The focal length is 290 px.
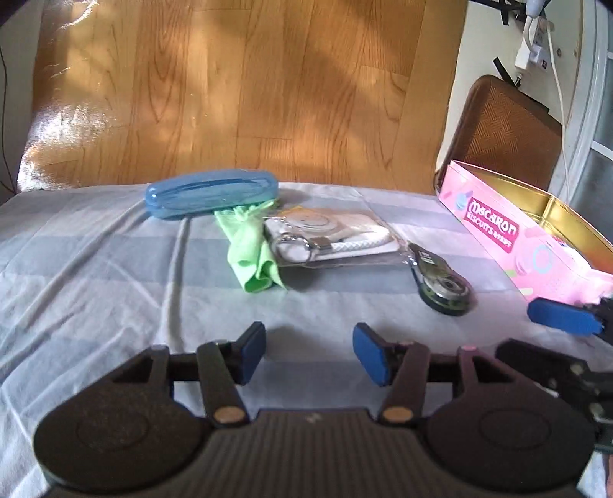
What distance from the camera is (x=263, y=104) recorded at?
1.249 feet

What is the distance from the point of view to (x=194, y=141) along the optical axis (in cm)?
37.3

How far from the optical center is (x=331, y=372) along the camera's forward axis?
0.152m

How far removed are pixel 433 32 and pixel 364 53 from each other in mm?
138

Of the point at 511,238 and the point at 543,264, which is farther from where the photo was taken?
the point at 511,238

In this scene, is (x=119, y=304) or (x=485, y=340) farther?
(x=485, y=340)

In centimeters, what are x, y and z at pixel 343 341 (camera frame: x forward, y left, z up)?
(17.2, -1.9, -4.8)

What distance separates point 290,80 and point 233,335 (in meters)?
0.377

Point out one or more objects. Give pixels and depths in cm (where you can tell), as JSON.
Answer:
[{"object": "pale bedsheet", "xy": [95, 268], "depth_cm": 18.1}, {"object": "blue plastic case", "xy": [210, 193], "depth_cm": 27.1}, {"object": "dispenser", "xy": [444, 285], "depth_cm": 21.2}, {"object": "crumpled green cloth", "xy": [250, 251], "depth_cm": 19.4}, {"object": "white keyring strap", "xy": [333, 237]}, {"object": "brown woven chair", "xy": [501, 130], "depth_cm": 43.2}]

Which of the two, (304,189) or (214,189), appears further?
(304,189)

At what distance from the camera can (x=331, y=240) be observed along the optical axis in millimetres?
220

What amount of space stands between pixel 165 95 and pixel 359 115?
311 millimetres

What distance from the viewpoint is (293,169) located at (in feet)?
1.379

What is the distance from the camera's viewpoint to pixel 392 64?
1.200ft

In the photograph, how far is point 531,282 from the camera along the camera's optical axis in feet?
0.762

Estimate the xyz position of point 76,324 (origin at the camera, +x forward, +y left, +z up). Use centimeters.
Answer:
(13.7, 15.6, -4.0)

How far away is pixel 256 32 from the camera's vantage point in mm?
306

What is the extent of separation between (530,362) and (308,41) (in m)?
0.453
